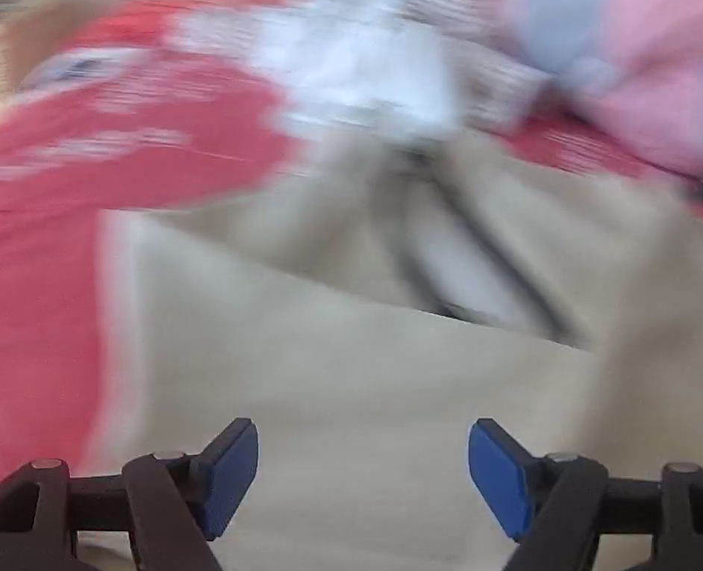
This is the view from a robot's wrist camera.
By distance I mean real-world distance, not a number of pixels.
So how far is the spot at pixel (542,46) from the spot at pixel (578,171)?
About 196 mm.
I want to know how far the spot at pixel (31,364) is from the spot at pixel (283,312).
About 147 mm.
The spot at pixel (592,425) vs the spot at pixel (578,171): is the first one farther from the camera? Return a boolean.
False
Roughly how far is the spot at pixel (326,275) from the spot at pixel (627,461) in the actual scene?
About 206 mm.
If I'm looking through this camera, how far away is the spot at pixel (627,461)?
About 214 mm.
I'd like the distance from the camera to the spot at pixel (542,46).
About 600 mm.
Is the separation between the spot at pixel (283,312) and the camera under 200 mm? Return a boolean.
False
